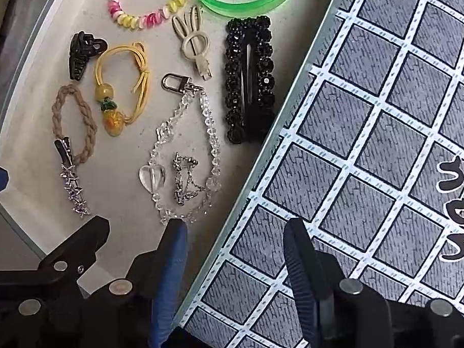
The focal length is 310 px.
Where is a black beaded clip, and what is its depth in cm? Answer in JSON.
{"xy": [248, 81], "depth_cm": 18.4}
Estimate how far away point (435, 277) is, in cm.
15.7
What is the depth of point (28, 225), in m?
0.22
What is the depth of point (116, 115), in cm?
20.4
